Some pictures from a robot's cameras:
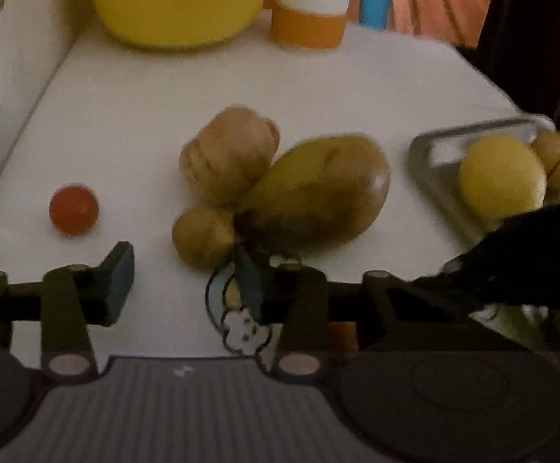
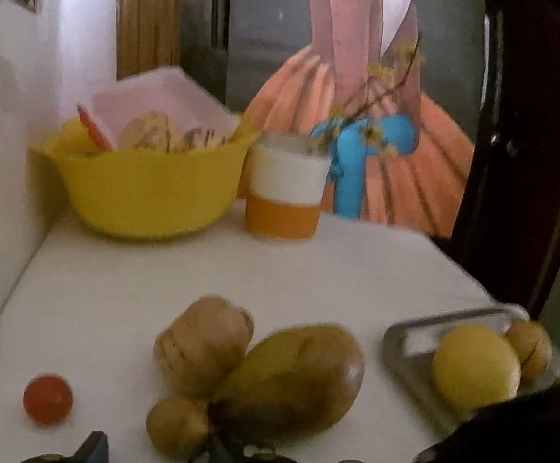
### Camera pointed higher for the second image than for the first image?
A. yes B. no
A.

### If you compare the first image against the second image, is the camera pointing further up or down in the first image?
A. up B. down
B.

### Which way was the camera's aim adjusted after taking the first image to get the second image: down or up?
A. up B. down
A.

